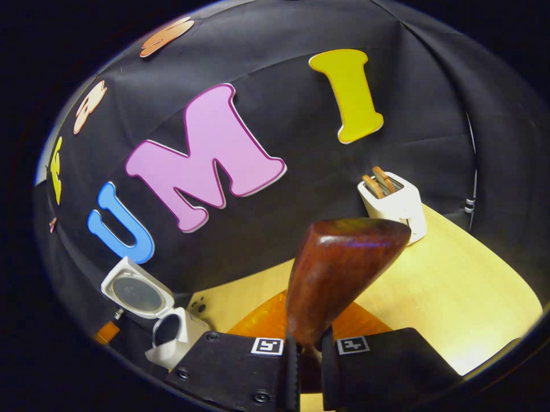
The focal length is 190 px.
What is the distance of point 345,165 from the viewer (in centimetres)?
46.2

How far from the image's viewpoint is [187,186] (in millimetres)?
432

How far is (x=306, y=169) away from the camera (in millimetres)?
456

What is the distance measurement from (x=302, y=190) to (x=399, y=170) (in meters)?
0.33

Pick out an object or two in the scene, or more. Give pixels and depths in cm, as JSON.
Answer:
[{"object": "wooden spoon", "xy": [335, 269], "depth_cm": 5.4}]

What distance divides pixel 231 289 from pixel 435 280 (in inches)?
28.39

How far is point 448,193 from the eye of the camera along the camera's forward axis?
415 millimetres

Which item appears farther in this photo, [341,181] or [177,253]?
[177,253]

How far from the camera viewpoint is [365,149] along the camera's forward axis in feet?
1.44

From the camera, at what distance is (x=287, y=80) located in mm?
320

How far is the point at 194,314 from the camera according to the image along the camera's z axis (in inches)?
26.09

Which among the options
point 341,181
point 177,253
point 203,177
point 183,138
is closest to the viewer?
point 183,138

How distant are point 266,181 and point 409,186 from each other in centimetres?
35.7

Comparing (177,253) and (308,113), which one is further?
(177,253)

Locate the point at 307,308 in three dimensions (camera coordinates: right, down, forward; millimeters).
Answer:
(12, 47, 63)

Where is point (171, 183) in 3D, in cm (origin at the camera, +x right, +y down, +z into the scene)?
(-27.2, -6.5, 42.2)

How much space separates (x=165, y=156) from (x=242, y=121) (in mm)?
211

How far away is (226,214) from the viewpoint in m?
0.50
